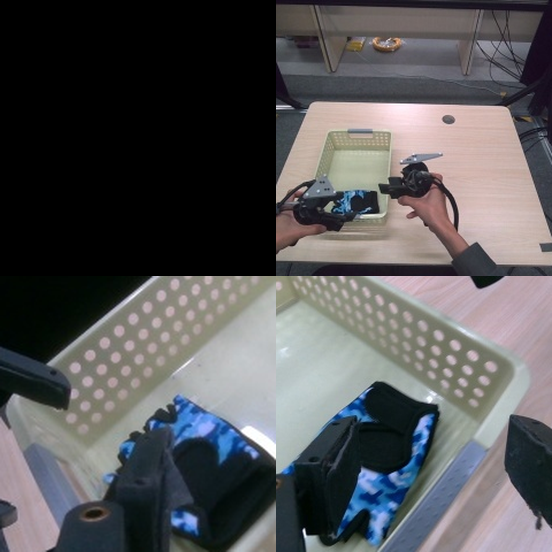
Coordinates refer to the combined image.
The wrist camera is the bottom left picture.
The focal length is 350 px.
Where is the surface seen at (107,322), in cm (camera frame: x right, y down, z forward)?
(-2.2, -7.1, 28.2)

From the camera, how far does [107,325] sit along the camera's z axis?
0.283 meters

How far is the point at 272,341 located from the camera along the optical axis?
29.4 cm

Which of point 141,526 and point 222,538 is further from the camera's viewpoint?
point 222,538

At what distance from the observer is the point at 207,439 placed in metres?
0.237

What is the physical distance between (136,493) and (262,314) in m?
0.296

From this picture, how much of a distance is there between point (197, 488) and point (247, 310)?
200 mm

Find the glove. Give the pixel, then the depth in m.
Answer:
[218,460], 0.221 m

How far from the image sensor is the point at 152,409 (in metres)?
0.317

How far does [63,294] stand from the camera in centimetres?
88.9

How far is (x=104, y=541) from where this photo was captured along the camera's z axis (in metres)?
0.062

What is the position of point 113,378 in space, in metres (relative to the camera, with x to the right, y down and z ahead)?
(-0.019, -0.030, 0.306)

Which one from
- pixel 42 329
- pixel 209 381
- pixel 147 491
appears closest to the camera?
pixel 147 491

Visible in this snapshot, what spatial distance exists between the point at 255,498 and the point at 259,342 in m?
0.157

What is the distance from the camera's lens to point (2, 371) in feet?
0.605

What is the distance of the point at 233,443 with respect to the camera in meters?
0.223

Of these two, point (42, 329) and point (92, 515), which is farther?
point (42, 329)

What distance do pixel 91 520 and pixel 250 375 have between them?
0.802 feet
